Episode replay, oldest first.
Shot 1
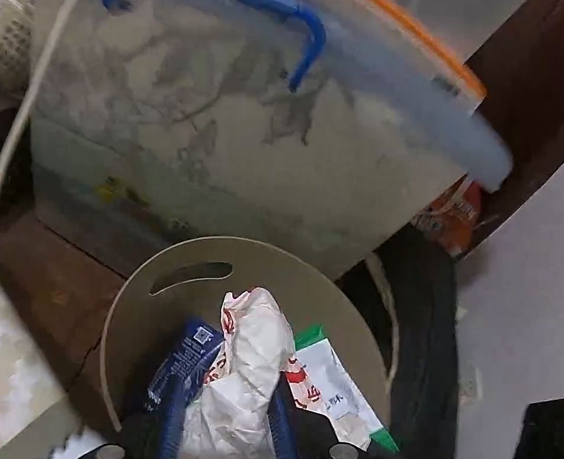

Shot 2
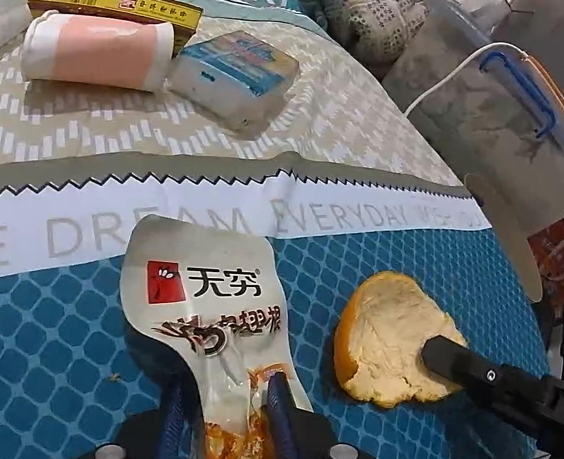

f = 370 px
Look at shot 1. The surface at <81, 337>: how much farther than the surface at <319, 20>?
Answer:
200 millimeters
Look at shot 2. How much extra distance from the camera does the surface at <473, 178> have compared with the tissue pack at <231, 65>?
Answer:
304 millimeters
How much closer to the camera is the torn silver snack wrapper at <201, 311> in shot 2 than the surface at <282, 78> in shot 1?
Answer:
128 millimeters
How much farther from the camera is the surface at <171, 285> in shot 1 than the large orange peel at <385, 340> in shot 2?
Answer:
106 millimeters
